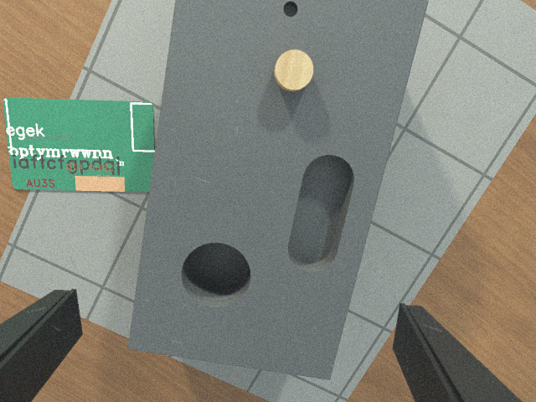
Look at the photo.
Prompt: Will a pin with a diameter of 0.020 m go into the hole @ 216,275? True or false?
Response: true

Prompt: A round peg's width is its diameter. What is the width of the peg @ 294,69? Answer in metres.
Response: around 0.016 m

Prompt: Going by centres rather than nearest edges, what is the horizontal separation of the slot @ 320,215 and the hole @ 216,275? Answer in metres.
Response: around 0.057 m

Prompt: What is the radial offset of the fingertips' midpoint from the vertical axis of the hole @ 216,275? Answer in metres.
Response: around 0.017 m

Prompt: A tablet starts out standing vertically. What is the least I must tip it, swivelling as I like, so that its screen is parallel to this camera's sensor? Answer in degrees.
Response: around 78 degrees

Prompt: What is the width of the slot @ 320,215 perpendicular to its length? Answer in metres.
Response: around 0.024 m

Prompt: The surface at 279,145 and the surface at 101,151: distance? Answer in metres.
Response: around 0.120 m

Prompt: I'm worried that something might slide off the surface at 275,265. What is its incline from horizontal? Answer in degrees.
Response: around 0 degrees

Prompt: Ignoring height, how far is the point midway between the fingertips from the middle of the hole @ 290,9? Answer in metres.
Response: around 0.108 m

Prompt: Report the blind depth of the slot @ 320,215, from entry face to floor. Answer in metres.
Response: around 0.011 m

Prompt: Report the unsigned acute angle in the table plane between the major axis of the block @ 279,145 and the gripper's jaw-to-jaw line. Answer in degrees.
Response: around 81 degrees

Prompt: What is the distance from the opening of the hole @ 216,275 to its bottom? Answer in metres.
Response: around 0.024 m

